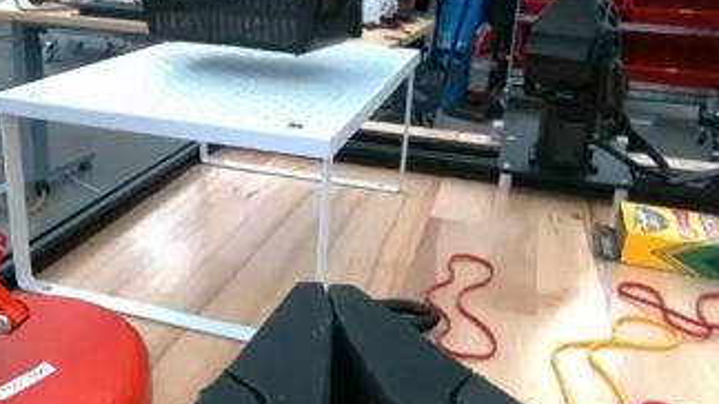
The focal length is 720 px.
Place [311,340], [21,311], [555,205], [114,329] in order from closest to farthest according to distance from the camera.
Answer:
[311,340] < [21,311] < [114,329] < [555,205]

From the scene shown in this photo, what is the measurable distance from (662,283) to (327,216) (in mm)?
300

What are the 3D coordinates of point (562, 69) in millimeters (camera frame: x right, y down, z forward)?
(186, -123, 700)

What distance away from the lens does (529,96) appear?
74.8cm

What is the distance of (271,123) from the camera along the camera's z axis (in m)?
0.40

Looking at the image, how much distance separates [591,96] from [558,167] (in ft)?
0.25

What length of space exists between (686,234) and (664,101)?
3.52m

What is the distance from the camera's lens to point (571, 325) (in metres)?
0.50

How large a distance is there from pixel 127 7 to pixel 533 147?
5.609 ft

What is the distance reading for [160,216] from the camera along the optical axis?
23.91 inches

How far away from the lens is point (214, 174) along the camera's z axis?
71.6cm

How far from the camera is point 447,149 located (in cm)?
79.5

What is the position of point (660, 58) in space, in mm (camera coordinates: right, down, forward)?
(1495, -724, 3839)

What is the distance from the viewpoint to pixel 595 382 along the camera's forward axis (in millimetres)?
437

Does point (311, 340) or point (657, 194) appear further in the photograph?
point (657, 194)

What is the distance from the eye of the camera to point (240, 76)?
51.0 cm

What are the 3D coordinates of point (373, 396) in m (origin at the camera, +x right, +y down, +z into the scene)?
(0.001, 0.021, 0.078)

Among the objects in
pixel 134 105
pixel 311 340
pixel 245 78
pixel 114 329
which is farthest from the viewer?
pixel 245 78

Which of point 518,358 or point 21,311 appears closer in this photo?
point 21,311

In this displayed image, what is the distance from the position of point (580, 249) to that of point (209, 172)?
35.5cm

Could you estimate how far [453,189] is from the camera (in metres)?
0.73

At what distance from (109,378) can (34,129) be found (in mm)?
2750

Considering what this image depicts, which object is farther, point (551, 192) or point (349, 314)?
point (551, 192)
